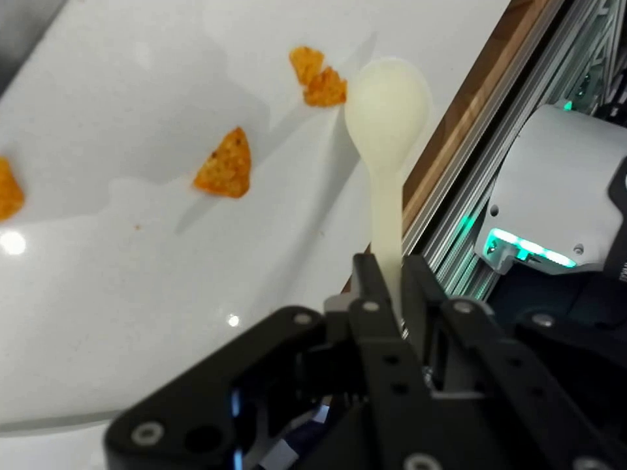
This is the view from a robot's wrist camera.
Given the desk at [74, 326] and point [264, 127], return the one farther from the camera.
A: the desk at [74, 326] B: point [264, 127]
B
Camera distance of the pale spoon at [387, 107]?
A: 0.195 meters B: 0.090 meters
A
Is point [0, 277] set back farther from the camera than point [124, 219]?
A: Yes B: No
B
